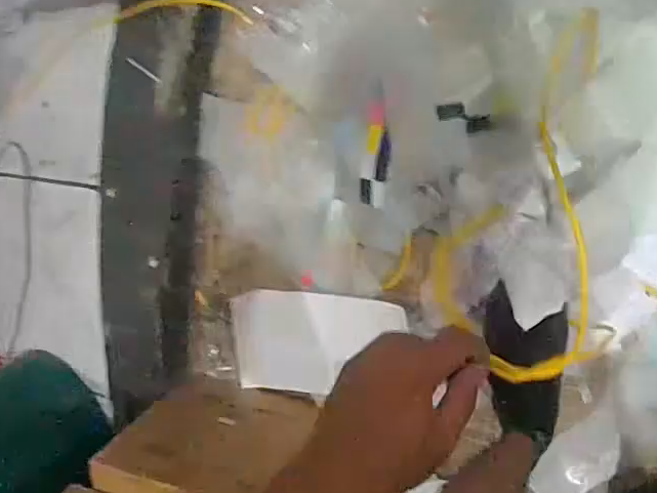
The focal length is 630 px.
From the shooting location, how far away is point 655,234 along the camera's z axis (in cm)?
76.8

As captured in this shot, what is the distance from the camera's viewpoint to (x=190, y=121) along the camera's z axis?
3.333ft

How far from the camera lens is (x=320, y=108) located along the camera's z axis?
942 mm

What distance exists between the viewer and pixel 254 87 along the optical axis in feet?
3.191

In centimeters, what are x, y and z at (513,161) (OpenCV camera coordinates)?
(23.6, -11.5, 80.2)

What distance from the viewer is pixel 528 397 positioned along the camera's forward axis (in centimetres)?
88.8

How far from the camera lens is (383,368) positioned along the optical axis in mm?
372

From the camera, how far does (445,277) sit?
884 mm

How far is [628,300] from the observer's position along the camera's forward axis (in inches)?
31.83

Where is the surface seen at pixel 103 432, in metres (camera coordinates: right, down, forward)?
(-0.488, 0.339, 1.214)

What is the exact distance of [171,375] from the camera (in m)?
1.112
